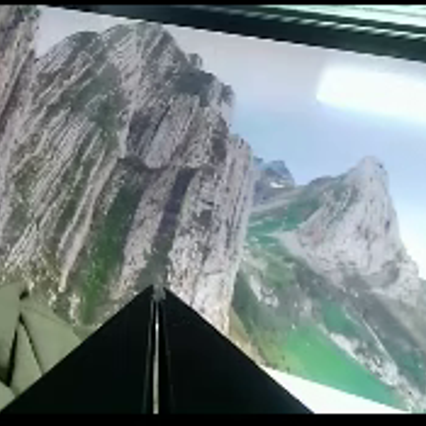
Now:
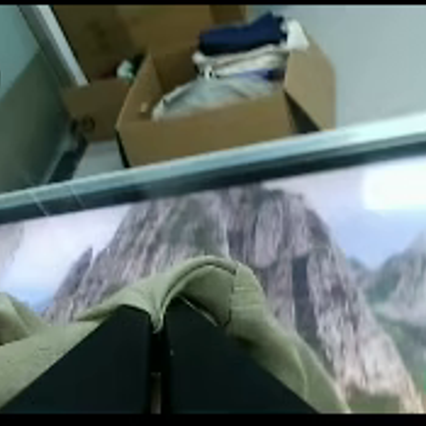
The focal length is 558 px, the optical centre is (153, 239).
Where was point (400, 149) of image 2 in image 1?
[385, 45]
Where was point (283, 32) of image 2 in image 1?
out of view
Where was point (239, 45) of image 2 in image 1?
out of view
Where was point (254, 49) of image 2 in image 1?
out of view
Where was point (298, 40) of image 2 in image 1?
out of view
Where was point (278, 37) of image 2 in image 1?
out of view
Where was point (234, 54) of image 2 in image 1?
out of view
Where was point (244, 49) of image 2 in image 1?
out of view
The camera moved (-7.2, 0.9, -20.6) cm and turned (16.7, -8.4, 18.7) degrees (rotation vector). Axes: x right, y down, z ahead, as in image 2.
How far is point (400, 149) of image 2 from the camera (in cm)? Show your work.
Same point in image 1: (385, 45)
Lens distortion: small
Corrected for the turn = (385, 45) rotated by (-16.7, 8.4, -18.7) degrees = (415, 131)
Parallax in y = 131 - 149 = -18 px
Pixels from centre = 131 - 239 = -108 px
Depth = (focal length · move down - pixels from centre · move ahead) / parallax = (558 · 0.9 - (-108) · (-20.6)) / (-18) = (502.2 - 2224.8) / (-18) = -1722.6 / (-18) = 95.7 cm
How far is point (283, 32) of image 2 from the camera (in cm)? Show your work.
Same point in image 1: out of view, so can't triangulate
Depth ≈ 173.7 cm
